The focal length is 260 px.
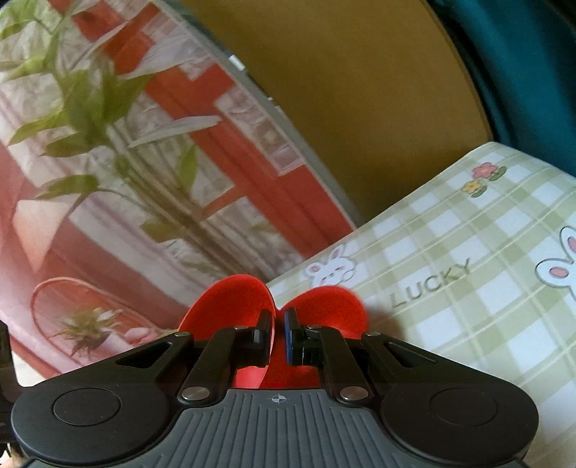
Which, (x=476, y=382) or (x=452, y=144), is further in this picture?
(x=452, y=144)

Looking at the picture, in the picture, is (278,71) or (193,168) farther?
(193,168)

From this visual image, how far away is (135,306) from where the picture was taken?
22.11 inches

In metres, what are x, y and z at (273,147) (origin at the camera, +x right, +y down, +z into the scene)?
(-0.002, -0.147, 0.361)

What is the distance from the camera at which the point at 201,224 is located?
43.8 centimetres

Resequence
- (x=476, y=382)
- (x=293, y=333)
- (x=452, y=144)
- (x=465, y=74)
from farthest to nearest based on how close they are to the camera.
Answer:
1. (x=452, y=144)
2. (x=465, y=74)
3. (x=293, y=333)
4. (x=476, y=382)

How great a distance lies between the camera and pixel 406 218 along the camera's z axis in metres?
0.330

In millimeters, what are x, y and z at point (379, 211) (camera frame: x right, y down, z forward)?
(174, -67, 424)

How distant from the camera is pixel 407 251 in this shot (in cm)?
28.9

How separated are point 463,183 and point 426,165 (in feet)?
0.310

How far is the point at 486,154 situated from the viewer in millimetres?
287

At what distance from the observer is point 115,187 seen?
0.385 meters

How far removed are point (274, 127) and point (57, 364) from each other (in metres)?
1.010

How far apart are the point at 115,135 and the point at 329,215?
0.364 meters

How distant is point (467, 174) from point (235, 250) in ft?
1.300

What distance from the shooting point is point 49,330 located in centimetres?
57.0

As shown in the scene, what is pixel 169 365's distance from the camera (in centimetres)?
6.7

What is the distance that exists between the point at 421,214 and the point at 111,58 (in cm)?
49.8

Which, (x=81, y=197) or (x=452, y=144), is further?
(x=81, y=197)

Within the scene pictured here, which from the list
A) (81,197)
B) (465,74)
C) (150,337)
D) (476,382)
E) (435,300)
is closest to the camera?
(476,382)

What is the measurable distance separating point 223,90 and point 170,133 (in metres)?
0.099

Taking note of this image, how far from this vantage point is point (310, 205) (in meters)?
0.409

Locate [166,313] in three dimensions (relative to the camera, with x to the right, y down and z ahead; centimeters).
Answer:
(-25.2, 14.3, 58.1)
